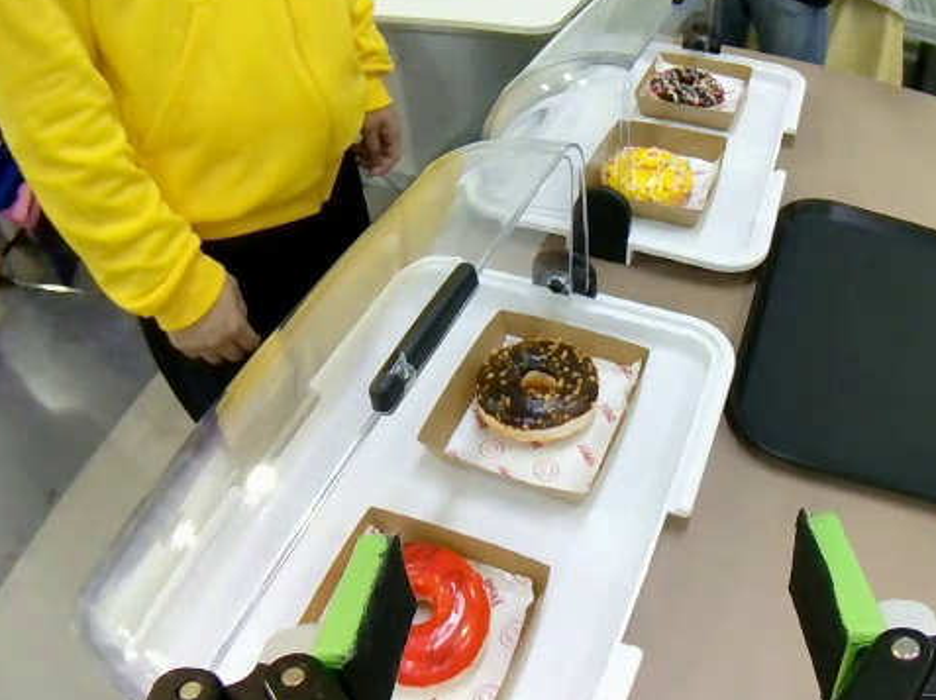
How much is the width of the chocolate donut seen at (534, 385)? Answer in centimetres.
8.9
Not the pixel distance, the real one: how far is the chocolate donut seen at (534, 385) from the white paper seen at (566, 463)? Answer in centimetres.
6.4
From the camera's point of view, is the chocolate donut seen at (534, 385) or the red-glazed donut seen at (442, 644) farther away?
chocolate donut
